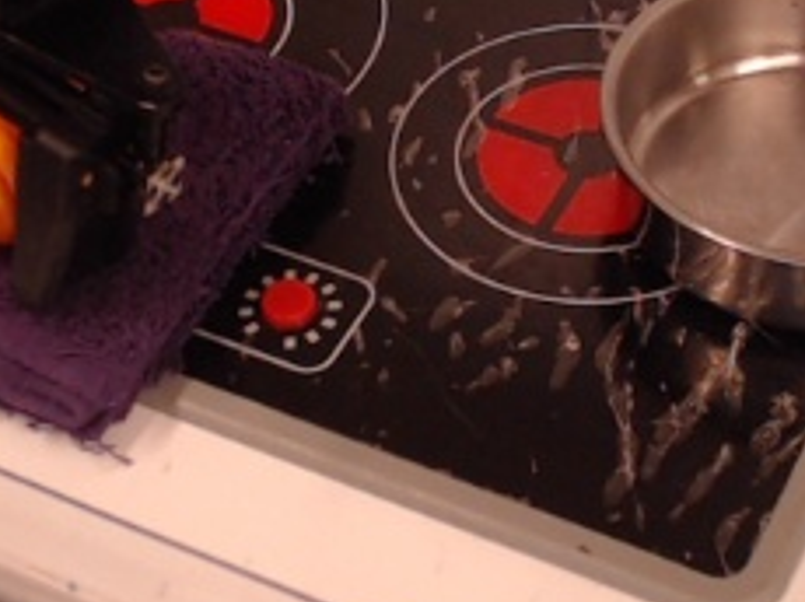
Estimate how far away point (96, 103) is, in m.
0.407
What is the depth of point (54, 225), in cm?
41.2
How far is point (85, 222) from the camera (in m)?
0.413
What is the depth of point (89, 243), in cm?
43.4
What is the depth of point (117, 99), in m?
0.396
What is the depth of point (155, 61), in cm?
40.2
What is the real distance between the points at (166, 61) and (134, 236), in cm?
5.1
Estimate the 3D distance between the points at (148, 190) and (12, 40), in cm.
3.8
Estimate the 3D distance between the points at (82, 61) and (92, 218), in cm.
3.4
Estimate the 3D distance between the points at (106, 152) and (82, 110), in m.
0.009
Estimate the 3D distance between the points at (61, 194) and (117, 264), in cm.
4.2
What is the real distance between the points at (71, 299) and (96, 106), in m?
0.052
